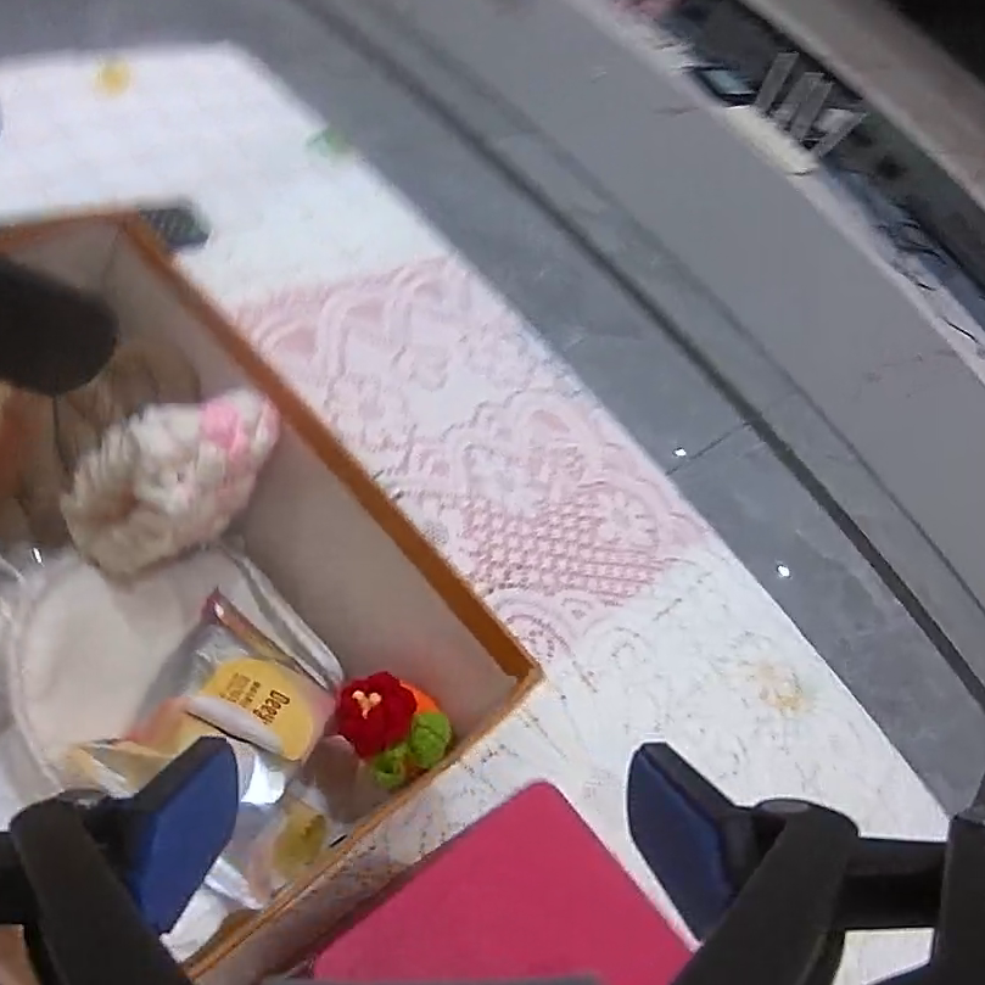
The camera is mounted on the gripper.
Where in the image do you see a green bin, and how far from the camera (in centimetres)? no green bin in this image
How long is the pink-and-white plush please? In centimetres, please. 10.0
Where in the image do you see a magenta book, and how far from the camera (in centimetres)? (x=511, y=890), 30.1 cm
